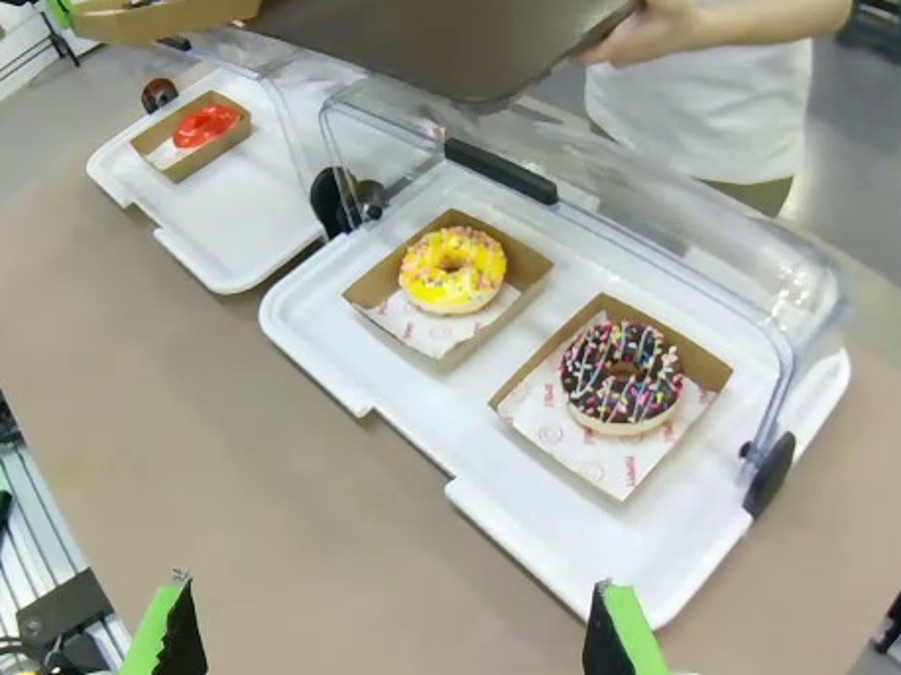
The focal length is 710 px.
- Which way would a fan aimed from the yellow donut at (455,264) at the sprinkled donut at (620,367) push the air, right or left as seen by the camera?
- right
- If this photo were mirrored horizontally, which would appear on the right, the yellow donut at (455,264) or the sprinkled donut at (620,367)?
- the yellow donut
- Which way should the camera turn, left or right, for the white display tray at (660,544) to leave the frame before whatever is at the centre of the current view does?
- left
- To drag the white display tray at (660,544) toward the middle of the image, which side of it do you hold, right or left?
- left
